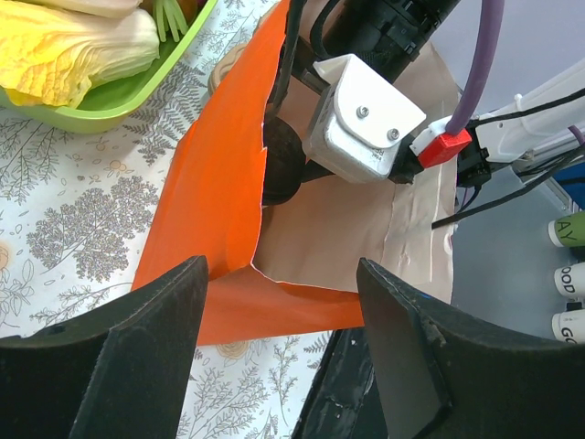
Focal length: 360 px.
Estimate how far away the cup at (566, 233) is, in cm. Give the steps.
Actual span ~ 6.7 cm
Edge pixels: (566, 216), (566, 246)
Span in pixels = 246 - 216 = 30 px
Distance = focal length * actual span / span in pixels = 360 * 6.7 / 30 = 80.4 cm
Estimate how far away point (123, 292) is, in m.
0.355
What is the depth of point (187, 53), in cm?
46.8
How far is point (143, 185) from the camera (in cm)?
39.4
